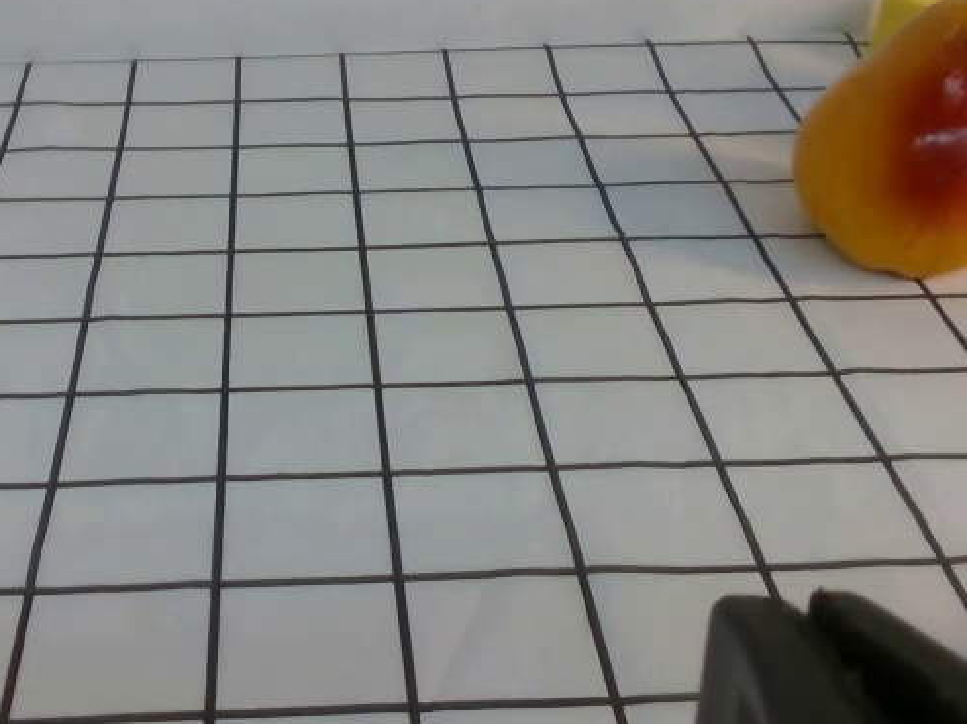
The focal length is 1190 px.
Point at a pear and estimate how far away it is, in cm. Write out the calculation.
Pixel: (901, 157)
Edges: (880, 42), (880, 269)
Apparent size = 269 − 42 = 227 px
Actual size ≈ 7.9 cm
Depth = focal length × actual size ÷ apparent size = 1190 × 7.9 ÷ 227 = 41.4 cm
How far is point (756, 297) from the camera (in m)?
0.43
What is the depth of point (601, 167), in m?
0.50
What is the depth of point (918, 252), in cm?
41.7
